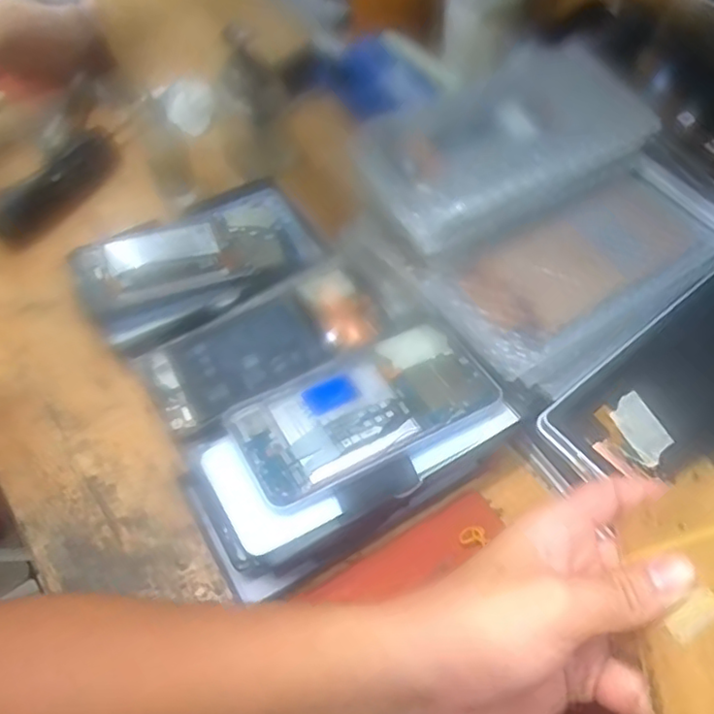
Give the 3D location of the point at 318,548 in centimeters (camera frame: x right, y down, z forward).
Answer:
(-2.1, 10.7, 36.0)

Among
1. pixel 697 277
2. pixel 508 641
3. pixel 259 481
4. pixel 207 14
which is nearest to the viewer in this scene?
pixel 508 641

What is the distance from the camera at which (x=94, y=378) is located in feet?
1.462

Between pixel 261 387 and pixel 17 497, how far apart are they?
0.533 ft

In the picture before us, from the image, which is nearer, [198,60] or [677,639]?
[677,639]

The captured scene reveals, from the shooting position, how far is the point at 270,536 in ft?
1.120

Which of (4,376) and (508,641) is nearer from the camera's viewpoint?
(508,641)

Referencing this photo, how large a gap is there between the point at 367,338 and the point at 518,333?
0.104 meters

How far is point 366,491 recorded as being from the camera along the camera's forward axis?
36.1 cm

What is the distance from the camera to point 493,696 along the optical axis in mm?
247

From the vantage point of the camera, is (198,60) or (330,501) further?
(198,60)

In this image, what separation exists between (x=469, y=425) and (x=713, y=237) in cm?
19.4

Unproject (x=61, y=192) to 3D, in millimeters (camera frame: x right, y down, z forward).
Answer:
(-254, -141, 556)

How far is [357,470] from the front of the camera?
1.196 ft

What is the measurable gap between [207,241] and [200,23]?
1.166 feet

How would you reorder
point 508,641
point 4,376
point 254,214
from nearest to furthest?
point 508,641, point 4,376, point 254,214

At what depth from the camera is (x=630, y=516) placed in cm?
29.6

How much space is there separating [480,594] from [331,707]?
3.09 inches

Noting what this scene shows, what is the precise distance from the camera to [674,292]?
1.307 feet

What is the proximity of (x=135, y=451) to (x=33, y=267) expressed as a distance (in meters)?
0.191

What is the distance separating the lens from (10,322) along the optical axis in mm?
480

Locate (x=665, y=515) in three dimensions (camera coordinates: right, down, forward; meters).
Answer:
(0.133, 0.069, 0.280)

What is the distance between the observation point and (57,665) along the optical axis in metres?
0.277
